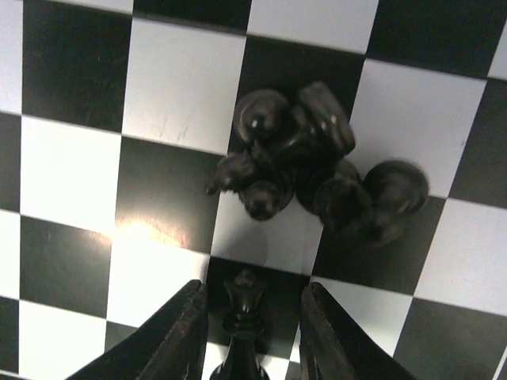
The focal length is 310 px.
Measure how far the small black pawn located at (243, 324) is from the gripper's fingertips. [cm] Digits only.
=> 1.0
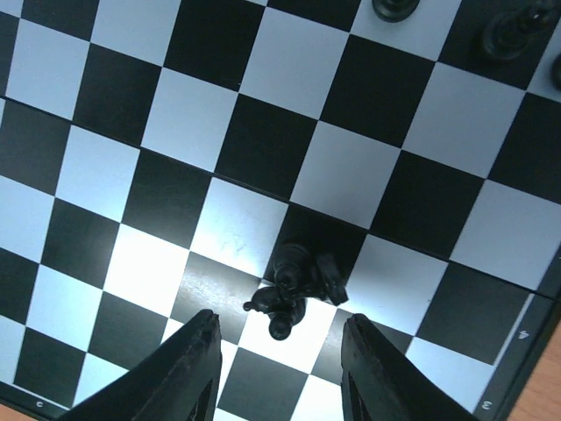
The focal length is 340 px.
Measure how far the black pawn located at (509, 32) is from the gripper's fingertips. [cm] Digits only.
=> 11.1
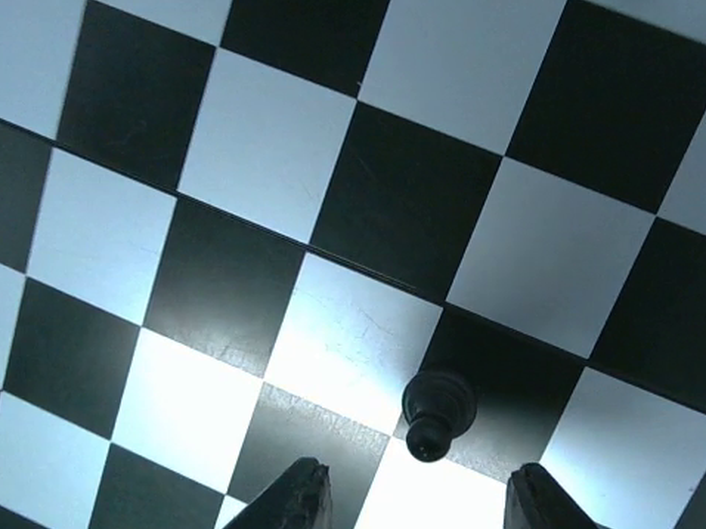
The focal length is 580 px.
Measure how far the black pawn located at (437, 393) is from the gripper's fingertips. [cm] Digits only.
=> 2.4
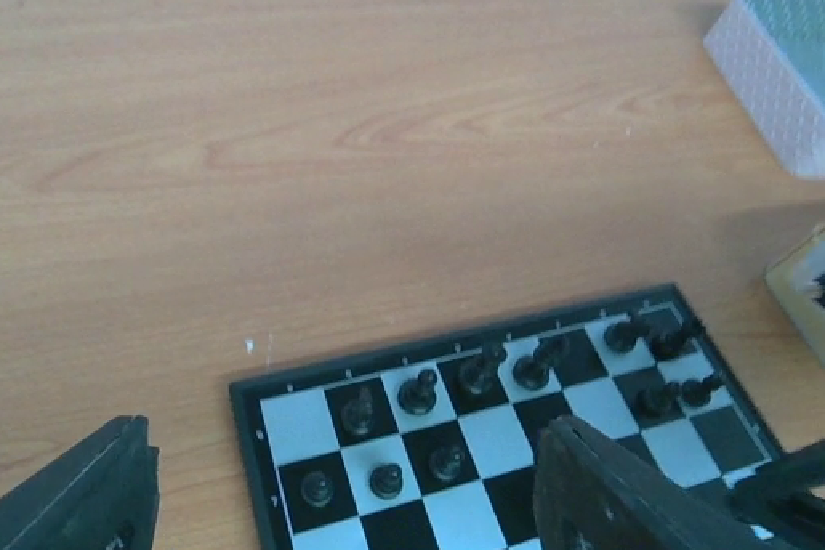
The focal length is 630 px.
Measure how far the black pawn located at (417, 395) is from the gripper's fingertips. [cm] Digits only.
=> 22.6
